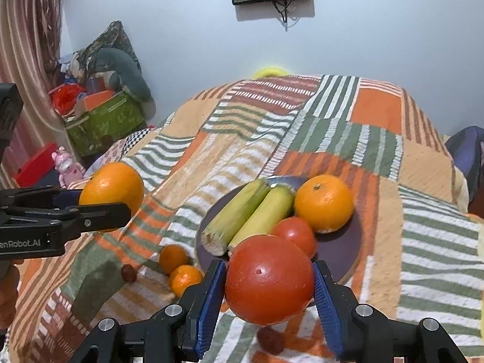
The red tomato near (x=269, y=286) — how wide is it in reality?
4.2cm
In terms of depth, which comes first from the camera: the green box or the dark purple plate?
The dark purple plate
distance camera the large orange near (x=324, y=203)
23.4cm
